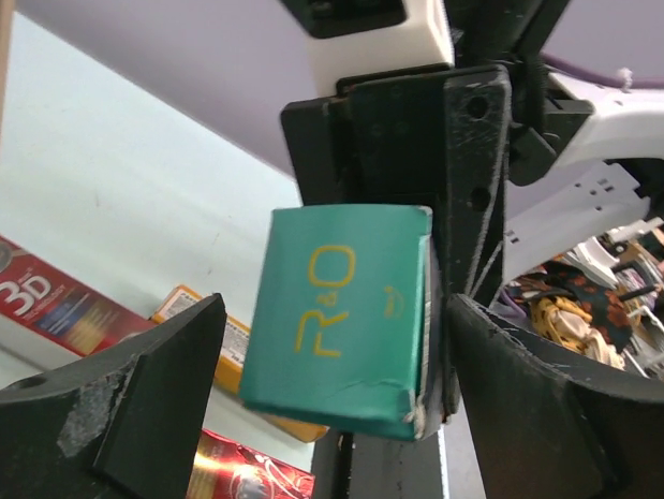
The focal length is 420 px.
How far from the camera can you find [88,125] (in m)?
0.522

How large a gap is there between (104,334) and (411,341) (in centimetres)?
30.3

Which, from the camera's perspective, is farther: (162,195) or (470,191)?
(162,195)

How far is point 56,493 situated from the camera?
66mm

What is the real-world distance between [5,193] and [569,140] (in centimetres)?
48.4

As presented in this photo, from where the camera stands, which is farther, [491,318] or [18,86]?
[18,86]

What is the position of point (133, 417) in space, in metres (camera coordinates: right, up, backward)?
(-0.041, -0.035, -0.085)

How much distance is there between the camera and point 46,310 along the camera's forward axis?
311mm

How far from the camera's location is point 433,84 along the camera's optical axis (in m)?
0.162

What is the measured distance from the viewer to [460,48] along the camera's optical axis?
0.707 ft

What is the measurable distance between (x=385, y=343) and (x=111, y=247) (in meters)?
0.405

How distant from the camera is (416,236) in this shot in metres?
0.102

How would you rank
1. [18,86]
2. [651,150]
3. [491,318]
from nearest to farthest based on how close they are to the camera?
[491,318], [651,150], [18,86]

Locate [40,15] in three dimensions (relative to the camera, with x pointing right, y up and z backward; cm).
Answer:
(-44.3, 35.5, -64.3)

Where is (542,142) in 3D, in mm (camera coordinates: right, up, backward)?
(131, 67, -257)

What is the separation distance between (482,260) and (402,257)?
0.317 ft

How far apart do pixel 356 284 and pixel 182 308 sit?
312 mm

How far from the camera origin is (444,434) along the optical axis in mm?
510

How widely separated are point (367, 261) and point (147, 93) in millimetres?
653

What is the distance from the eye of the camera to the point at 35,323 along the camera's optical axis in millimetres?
300

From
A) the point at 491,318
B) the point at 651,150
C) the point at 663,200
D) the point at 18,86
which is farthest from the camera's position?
the point at 18,86

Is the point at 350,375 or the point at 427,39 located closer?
the point at 350,375

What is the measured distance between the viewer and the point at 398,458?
444 mm
